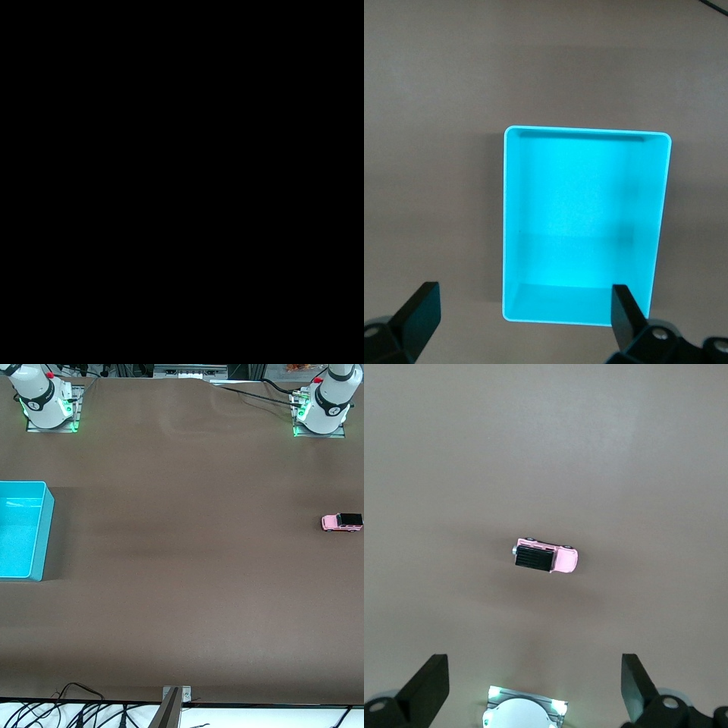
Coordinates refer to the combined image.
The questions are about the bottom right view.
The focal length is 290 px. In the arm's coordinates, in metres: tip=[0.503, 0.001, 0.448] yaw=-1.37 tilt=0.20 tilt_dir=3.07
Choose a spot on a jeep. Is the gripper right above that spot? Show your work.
Jeep: at (546, 559)
Spot straight below the gripper: (561, 516)
Offset right in the image ~ -0.029 m
Offset up in the image ~ -0.074 m
Image right, in the arm's axes = (cos(yaw), sin(yaw)) = (cos(-1.37), sin(-1.37)) = (0.199, -0.980)
Image up, in the arm's axes = (-sin(yaw), cos(yaw)) = (0.980, 0.199)
Move = offset right * image right + offset up * image up = -0.029 * (0.199, -0.980) + (-0.074) * (0.980, 0.199) = (-0.078, 0.014) m
Target = tip + move = (0.503, 0.001) + (-0.078, 0.014) = (0.425, 0.015) m
Distance to move = sqrt((-0.078)**2 + 0.014**2) = 0.079 m
Lined up (within 0.02 m)? 0.079 >= 0.02, so no
